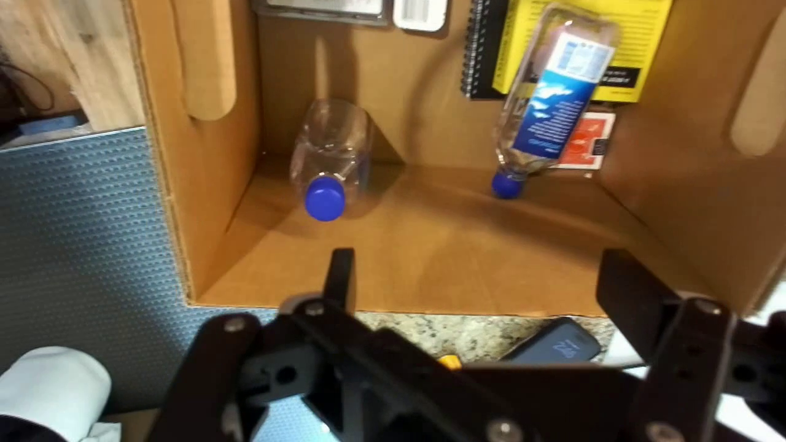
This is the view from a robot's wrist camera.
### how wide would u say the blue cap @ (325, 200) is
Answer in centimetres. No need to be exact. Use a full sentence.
Measured across, the blue cap @ (325, 200) comes to 3 centimetres.

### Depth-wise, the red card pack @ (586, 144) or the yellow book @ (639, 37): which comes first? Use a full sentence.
In the comparison between the red card pack @ (586, 144) and the yellow book @ (639, 37), the closer to the camera is the yellow book.

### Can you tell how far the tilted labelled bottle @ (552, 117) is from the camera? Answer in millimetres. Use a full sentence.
The camera is separated from the tilted labelled bottle @ (552, 117) by 393 millimetres.

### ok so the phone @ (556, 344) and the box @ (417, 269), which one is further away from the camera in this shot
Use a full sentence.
Comparing how far the phone @ (556, 344) and the box @ (417, 269) are from the camera, the farther is the phone.

